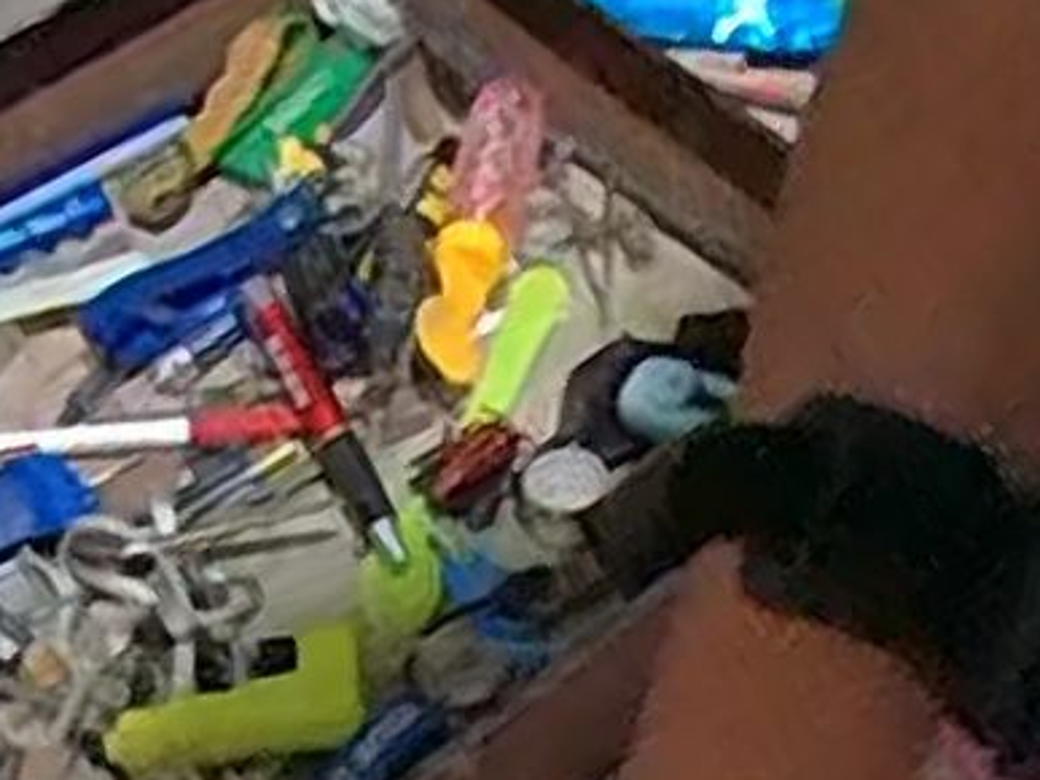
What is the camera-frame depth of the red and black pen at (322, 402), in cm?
60.2
